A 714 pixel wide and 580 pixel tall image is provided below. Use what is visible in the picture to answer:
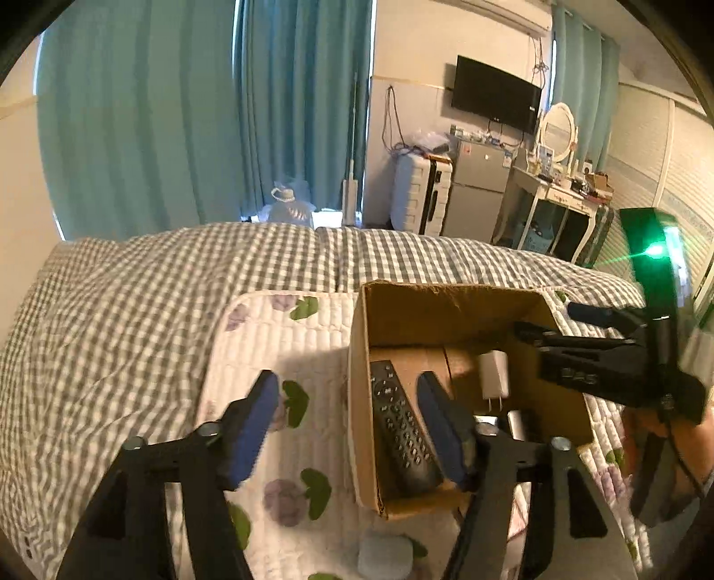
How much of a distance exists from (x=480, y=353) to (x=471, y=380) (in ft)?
0.138

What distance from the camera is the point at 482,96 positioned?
1.330 metres

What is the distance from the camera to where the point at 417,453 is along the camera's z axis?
0.227 meters

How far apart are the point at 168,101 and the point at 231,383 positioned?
4.156ft

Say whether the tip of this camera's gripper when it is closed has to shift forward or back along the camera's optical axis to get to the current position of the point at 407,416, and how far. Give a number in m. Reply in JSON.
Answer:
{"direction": "forward", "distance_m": 0.124}

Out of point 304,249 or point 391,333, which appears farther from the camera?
point 304,249

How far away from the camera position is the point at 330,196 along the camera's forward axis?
2.062 m

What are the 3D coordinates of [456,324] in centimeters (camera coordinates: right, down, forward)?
(12.4, 2.1, 29.4)

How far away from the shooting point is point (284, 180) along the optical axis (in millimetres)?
1876

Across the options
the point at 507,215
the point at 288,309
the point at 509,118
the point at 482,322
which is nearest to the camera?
the point at 482,322

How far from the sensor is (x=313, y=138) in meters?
1.722

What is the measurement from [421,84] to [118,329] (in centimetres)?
209.1

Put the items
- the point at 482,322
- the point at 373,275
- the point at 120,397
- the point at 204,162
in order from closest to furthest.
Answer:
the point at 120,397, the point at 482,322, the point at 373,275, the point at 204,162

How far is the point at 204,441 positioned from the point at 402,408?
223 mm

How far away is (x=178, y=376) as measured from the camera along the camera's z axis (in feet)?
0.787

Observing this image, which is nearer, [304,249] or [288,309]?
[288,309]

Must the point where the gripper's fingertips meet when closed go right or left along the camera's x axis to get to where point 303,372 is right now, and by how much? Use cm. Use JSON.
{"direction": "left", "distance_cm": 4.8}

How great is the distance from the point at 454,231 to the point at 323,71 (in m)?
1.471

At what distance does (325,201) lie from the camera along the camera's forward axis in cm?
208.9

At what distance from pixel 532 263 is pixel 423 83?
1.731m

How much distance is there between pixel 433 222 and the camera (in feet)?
5.501

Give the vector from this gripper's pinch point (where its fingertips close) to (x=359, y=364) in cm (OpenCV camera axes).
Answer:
(1.0, 1.1, 7.7)

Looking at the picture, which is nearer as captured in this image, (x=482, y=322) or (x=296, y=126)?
(x=482, y=322)

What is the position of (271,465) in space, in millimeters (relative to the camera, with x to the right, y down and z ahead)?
(-70, 150, 220)

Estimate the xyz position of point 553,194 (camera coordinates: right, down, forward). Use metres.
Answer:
(1.430, -0.765, 1.381)

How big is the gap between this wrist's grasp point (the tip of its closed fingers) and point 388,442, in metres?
0.152

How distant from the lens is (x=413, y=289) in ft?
0.799
